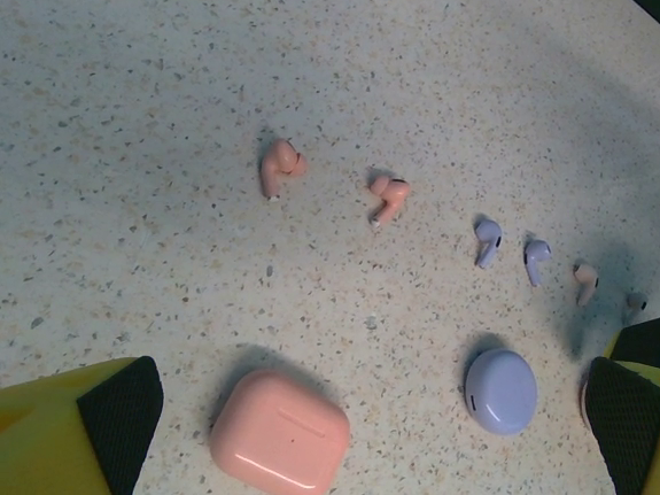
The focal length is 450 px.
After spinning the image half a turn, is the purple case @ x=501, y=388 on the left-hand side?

Yes

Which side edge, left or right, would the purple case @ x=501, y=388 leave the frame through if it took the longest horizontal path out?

Left

